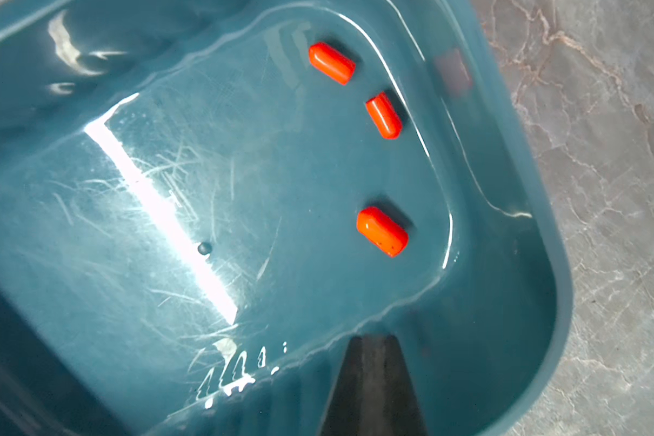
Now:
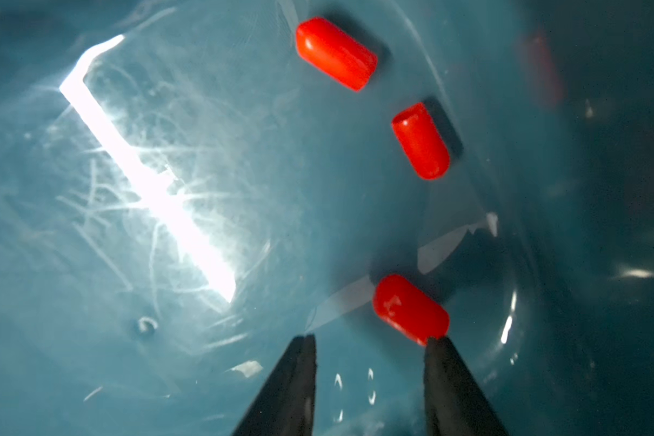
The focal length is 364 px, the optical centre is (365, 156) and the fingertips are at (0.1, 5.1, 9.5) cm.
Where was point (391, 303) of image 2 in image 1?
[367, 227]
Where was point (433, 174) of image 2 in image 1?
[391, 135]
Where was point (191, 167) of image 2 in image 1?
[242, 135]
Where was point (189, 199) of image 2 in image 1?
[240, 156]
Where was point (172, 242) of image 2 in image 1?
[227, 186]
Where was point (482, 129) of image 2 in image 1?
[420, 107]
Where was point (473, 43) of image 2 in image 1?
[411, 55]
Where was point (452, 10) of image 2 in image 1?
[397, 36]
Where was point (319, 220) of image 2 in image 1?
[322, 170]
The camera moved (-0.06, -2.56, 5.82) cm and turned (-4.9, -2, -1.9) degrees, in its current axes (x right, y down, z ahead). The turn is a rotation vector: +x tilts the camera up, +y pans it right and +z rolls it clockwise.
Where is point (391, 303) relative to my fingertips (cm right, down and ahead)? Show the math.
Match in image 1: (367, 227)
Lens distortion: small
With the camera's turn undone = (367, 227) rotated by (4.9, 2, 1.9) degrees = (378, 195)
Disparity in y = 195 - 303 = -108 px
Pixels from centre = 195 - 156 = 39 px
Depth = (focal length * move down - pixels from centre * move ahead) / disparity = (364 * (-2.56) - 39 * 5.82) / (-108) = (-931.84 - 226.98) / (-108) = -1158.82 / (-108) = 10.7 cm
Right of the camera: about 0.8 cm
Down from the camera: about 4.1 cm
From the fingertips = (right, down, depth) - fingertips = (0.8, 4.1, 10.7) - (0.1, 5.1, 9.5) = (0.7, -1.0, 1.2) cm
Between the fingers? no
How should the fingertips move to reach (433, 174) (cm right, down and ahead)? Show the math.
Match in image 1: (391, 135)
Lens distortion: small
With the camera's turn undone = (391, 135) rotated by (4.9, 2, 1.9) degrees = (405, 105)
Disparity in y = 105 - 174 = -69 px
Pixels from centre = 105 - 156 = -51 px
Depth = (focal length * move down - pixels from centre * move ahead) / disparity = (364 * (-2.56) - (-51) * 5.82) / (-69) = (-931.84 - (-296.82)) / (-69) = -635.02 / (-69) = 9.2 cm
Right of the camera = (x - centre x) * depth / focal length = (433 - 365) * 9.2 / 364 = 1.7 cm
Down from the camera = (y - centre y) * depth / focal length = (174 - 156) * 9.2 / 364 = 0.5 cm
From the fingertips = (right, down, depth) - fingertips = (1.7, 0.5, 9.2) - (0.1, 5.1, 9.5) = (1.6, -4.6, -0.3) cm
Between the fingers? no
